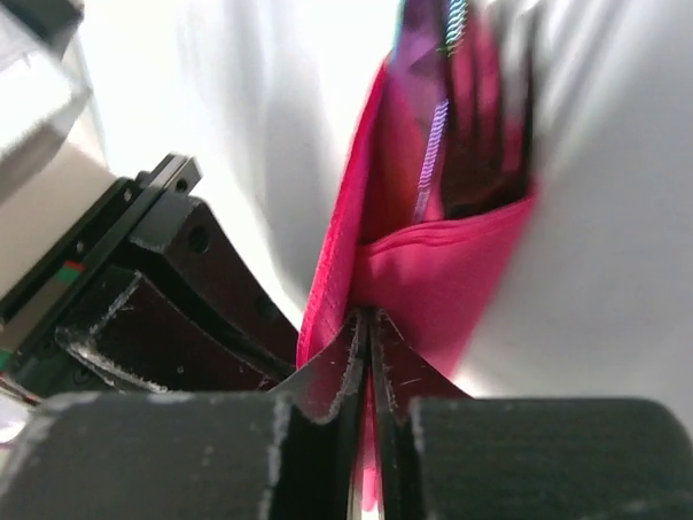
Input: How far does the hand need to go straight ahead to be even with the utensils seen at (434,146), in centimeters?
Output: about 0.6 cm
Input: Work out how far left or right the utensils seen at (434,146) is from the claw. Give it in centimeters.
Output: 1.6 cm right
